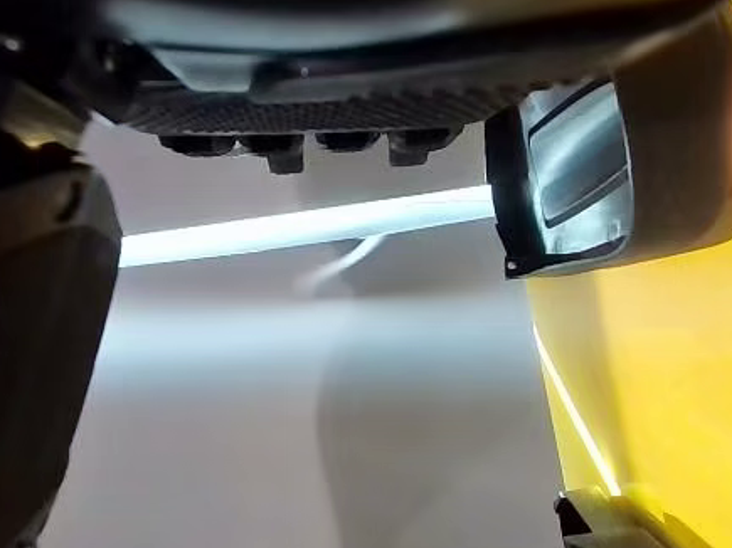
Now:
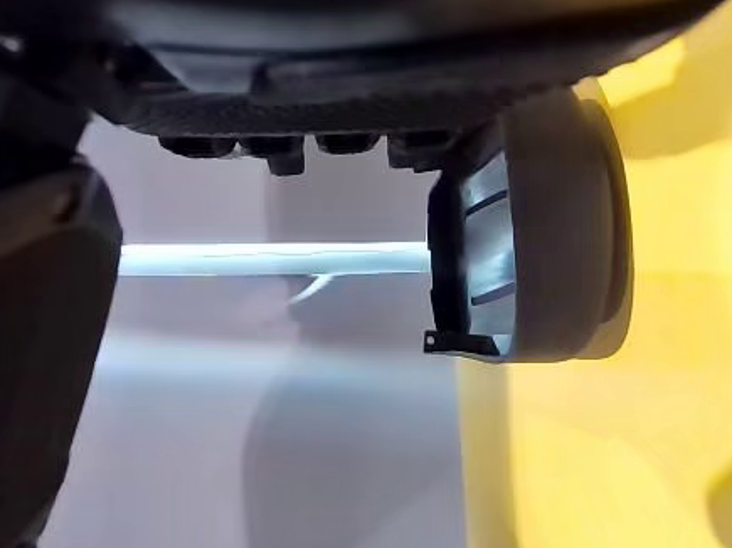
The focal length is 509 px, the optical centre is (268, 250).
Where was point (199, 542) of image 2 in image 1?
[283, 505]
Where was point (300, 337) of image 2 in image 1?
[358, 296]
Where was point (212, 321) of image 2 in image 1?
[269, 290]
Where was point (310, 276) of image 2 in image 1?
[358, 239]
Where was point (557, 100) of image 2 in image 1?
out of view
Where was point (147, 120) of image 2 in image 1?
on the gripper
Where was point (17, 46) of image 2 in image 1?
on the gripper
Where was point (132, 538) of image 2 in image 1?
[218, 506]
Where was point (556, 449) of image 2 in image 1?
[672, 358]
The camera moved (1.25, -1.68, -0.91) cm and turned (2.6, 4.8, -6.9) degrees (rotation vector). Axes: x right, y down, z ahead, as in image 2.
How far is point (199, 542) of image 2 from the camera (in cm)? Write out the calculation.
In image 1: (283, 505)
Lens distortion: small
Corrected for the turn = (283, 505) rotated by (-2.6, -4.8, 6.9) degrees = (207, 533)
Disparity in y = 533 − 542 = -9 px, too small to triangulate
Depth by eye ≈ 72.2 cm
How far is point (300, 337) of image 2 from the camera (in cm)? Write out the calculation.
In image 1: (358, 296)
Lens distortion: small
Corrected for the turn = (358, 296) rotated by (-2.6, -4.8, 6.9) degrees = (308, 327)
Disparity in y = 327 − 337 = -10 px
Pixels from centre = 327 − 250 = 77 px
Depth = (focal length × move down − pixels from centre × move ahead) ÷ disparity = (509 × (-1.68) − 77 × (-0.91)) ÷ (-10) = (-855.12 − (-70.07)) ÷ (-10) = -785.05 ÷ (-10) = 78.5 cm
